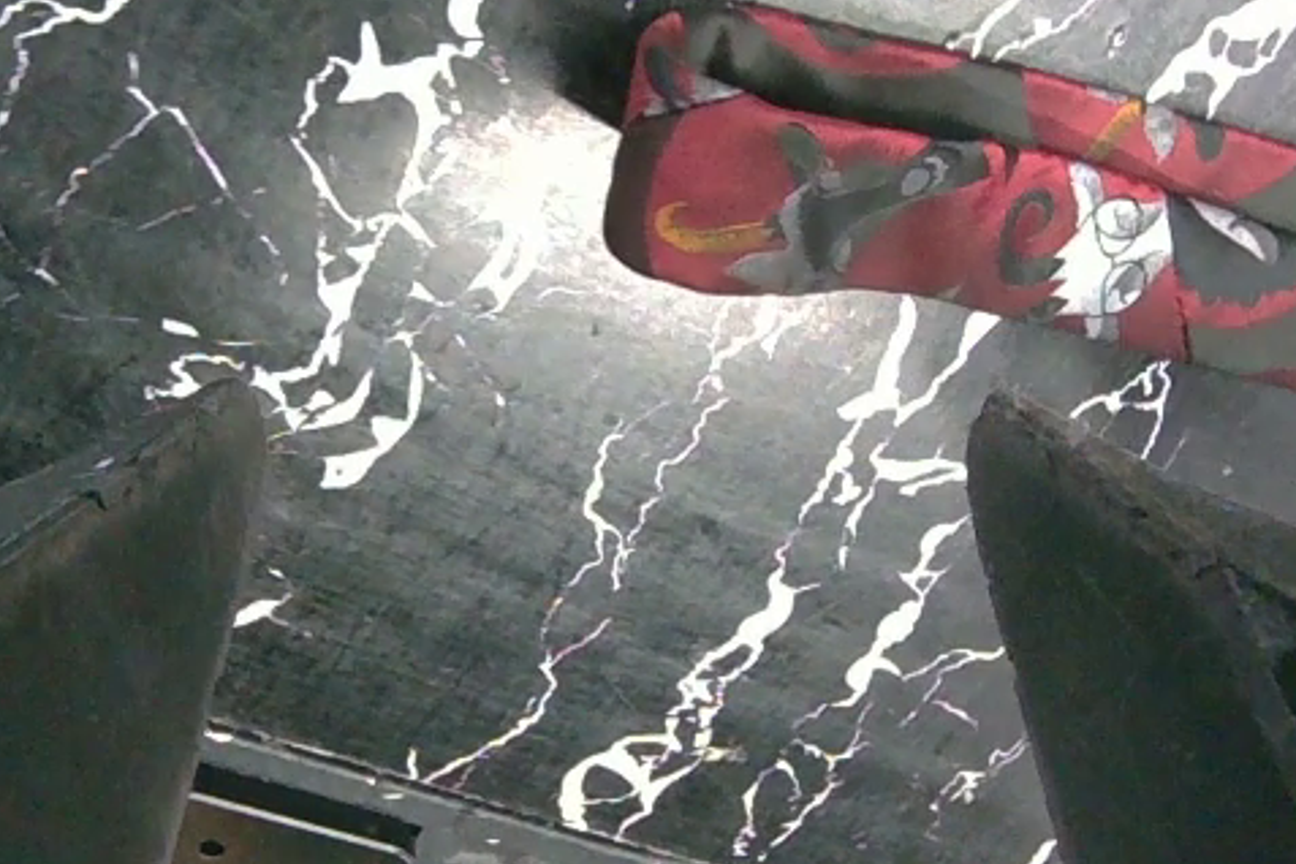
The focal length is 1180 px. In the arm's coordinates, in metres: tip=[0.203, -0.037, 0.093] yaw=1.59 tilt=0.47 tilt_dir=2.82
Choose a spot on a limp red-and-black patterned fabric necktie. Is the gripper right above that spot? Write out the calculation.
Limp red-and-black patterned fabric necktie: at (849, 161)
Spot straight below the gripper: (546, 189)
Offset right in the image: about 0.043 m
Offset up in the image: about 0.018 m
Image right, in the arm's axes = (cos(yaw), sin(yaw)) = (cos(1.59), sin(1.59)) = (-0.019, 1.000)
Image up, in the arm's axes = (-sin(yaw), cos(yaw)) = (-1.000, -0.019)
Move = offset right * image right + offset up * image up = 0.043 * (-0.019, 1.000) + 0.018 * (-1.000, -0.019) = (-0.019, 0.043) m
New position = tip + move = (0.203, -0.037) + (-0.019, 0.043) = (0.184, 0.006) m
Distance to move = sqrt((-0.019)^2 + 0.043^2) = 0.047 m
Lined up (within 0.02 m)? 0.047 >= 0.02, so no
